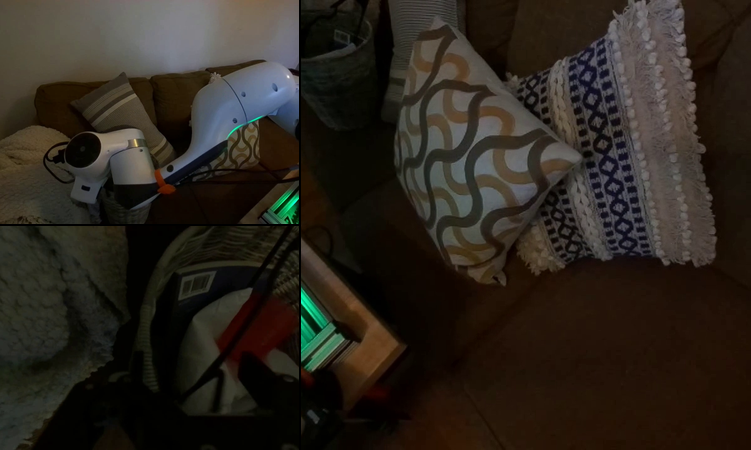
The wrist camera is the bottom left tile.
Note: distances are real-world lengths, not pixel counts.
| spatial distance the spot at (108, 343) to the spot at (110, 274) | 17 centimeters |
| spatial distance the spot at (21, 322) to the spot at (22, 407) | 8 centimeters |
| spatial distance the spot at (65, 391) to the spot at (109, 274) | 16 centimeters |
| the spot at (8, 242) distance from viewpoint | 16 centimeters |
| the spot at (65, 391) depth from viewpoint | 27 centimeters |
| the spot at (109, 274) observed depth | 30 centimeters |
